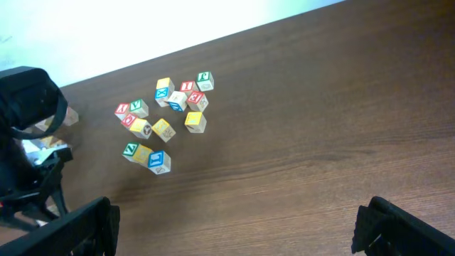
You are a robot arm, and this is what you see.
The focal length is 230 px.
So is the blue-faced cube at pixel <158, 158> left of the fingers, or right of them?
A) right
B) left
B
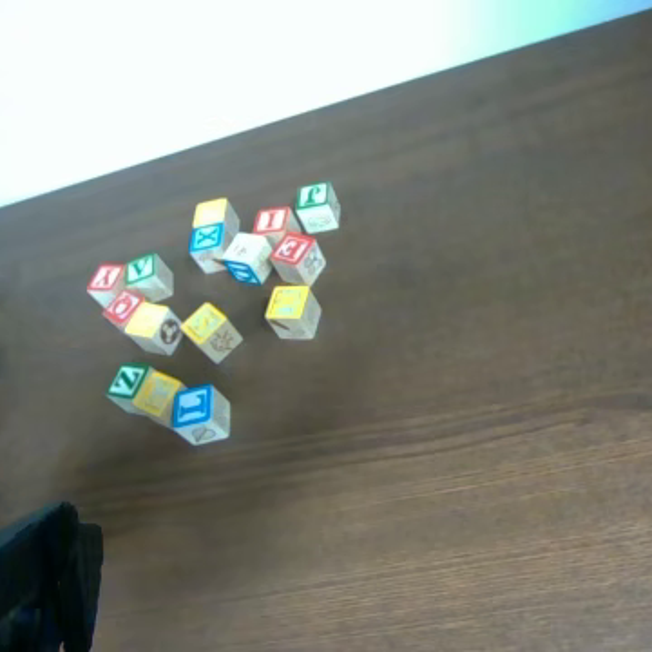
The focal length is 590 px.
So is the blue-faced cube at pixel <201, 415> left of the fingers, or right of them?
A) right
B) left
B
